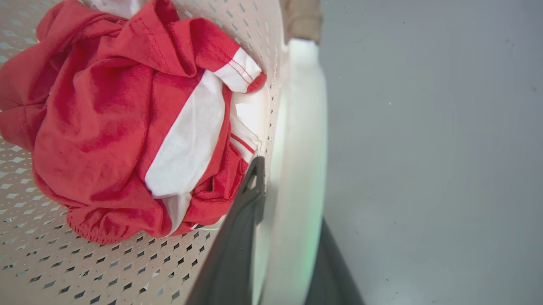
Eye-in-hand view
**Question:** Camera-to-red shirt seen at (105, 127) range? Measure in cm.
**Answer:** 17.7 centimeters.

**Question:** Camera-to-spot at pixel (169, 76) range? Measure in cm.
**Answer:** 19.5 centimeters.

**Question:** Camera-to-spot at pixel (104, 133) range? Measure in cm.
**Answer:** 17.7 centimeters.

